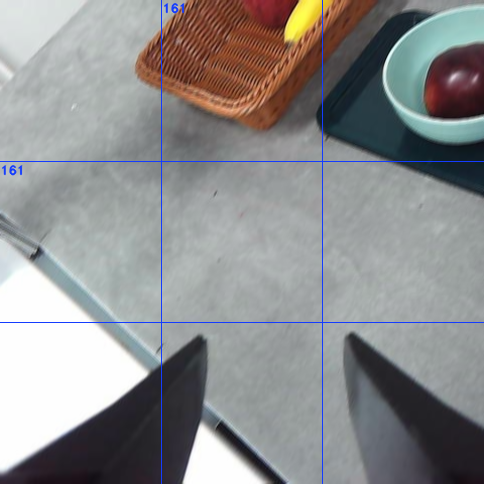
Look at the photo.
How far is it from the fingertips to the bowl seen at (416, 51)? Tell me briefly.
About 34.9 centimeters from the bowl seen at (416, 51).
